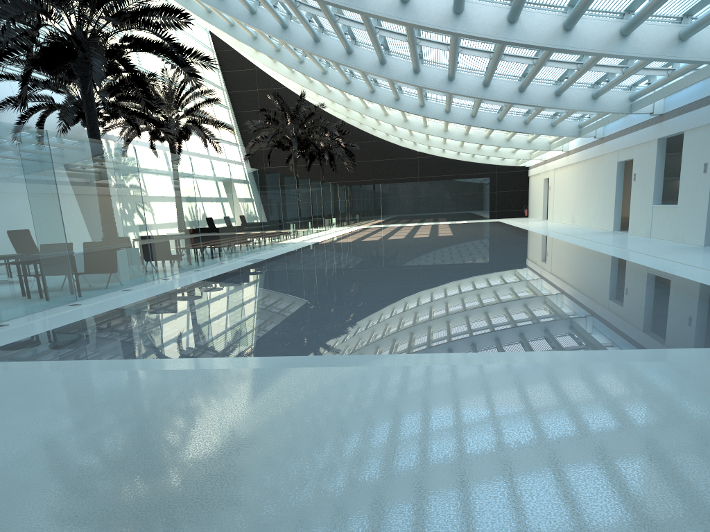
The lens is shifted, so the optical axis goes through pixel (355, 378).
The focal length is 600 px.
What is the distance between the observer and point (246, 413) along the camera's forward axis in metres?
3.95

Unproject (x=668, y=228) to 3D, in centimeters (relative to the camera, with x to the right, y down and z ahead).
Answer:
(818, -392, 1576)

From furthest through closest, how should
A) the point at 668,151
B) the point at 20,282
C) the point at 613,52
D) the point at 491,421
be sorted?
the point at 668,151 > the point at 613,52 > the point at 20,282 > the point at 491,421

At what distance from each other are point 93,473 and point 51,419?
3.77 ft

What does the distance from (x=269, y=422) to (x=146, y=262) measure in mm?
9753

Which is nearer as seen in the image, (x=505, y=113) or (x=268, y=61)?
(x=505, y=113)

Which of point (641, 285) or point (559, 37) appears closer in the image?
point (641, 285)

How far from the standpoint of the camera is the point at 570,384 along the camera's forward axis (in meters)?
4.19

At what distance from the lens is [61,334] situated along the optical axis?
7350mm

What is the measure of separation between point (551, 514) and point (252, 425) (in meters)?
1.92

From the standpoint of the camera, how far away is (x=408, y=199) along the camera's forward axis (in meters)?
39.9

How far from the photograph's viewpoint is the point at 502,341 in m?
5.79

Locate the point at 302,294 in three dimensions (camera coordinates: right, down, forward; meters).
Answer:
(-0.84, -1.34, 9.71)

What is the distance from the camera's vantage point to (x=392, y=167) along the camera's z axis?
1602 inches

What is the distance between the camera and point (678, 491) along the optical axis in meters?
2.63

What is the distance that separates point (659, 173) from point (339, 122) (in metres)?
24.6

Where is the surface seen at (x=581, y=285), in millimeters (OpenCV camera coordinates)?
(3414, -1409, 9116)

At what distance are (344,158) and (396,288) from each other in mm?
33928

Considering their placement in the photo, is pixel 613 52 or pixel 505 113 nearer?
pixel 613 52

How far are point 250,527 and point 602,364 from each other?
3254 millimetres

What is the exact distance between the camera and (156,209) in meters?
12.8

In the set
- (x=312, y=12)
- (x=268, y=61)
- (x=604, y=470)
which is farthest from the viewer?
(x=268, y=61)

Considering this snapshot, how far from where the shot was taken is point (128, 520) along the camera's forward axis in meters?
2.63
